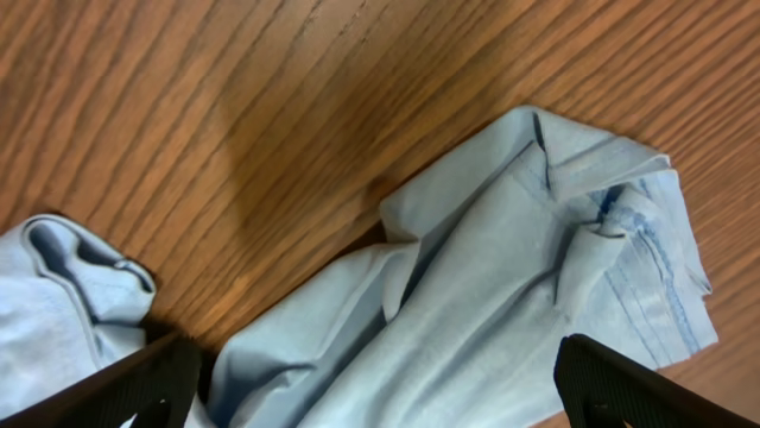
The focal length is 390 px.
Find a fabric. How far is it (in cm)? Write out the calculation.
Location: (537, 253)
Edge pixels: (209, 400), (682, 199)
Apparent span = √((682 − 209)² + (400 − 199)²) = 514 px
Real span ≈ 25.3 cm
Depth = focal length × real span ÷ apparent span = 390 × 25.3 ÷ 514 = 19.2 cm
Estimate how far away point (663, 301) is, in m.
0.180
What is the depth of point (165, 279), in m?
0.184
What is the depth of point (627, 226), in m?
0.158
